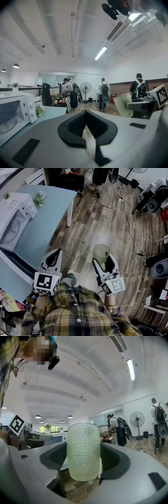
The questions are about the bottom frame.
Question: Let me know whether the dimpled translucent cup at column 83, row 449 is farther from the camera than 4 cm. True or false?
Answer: true

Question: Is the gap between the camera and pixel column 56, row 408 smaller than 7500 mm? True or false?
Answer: true

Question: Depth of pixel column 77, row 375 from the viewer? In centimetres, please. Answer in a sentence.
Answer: The range from the camera to pixel column 77, row 375 is 202.5 cm.

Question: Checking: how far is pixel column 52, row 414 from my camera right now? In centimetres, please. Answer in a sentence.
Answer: The camera is separated from pixel column 52, row 414 by 529.9 cm.

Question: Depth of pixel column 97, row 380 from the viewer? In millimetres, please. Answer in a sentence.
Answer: Along the camera's viewing axis, pixel column 97, row 380 is 2327 mm out.

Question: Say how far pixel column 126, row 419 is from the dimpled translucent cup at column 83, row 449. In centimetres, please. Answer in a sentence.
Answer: Taking depth into account, pixel column 126, row 419 and the dimpled translucent cup at column 83, row 449 are 347.9 cm apart.

